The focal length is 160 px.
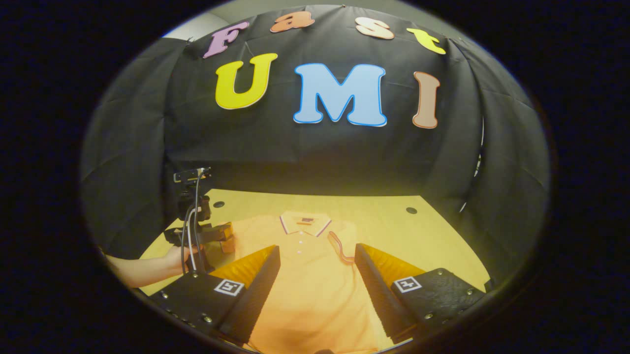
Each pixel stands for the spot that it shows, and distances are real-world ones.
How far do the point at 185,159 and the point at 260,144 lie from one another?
0.469 meters

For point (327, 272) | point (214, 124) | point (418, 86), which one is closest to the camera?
point (327, 272)

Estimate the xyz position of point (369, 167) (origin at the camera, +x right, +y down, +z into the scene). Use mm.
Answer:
(226, -66, 633)

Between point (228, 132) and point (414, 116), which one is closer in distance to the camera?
point (414, 116)

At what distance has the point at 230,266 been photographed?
0.311 feet

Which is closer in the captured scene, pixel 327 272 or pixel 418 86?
pixel 327 272

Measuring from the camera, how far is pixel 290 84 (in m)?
0.498

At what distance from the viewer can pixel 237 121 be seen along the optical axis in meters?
0.565

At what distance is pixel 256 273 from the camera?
0.303 feet

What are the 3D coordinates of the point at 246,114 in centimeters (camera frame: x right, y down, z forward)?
(-28.5, -31.3, 55.4)

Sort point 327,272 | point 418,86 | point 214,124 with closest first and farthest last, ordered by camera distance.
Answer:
1. point 327,272
2. point 418,86
3. point 214,124

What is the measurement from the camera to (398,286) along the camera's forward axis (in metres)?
0.062

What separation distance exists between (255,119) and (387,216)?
26.90 inches

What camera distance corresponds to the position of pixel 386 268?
9.4 cm

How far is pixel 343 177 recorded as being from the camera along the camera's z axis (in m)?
0.661

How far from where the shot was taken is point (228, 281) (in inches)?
2.66

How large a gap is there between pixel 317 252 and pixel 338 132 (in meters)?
0.475

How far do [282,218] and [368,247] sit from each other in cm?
42.7

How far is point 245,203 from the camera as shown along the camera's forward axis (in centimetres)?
60.2

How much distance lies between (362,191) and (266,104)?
1.939ft

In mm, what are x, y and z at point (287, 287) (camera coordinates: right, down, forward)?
(-65, 277, 278)

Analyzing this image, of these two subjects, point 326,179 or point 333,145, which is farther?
point 326,179

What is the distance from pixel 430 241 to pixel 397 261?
0.474m
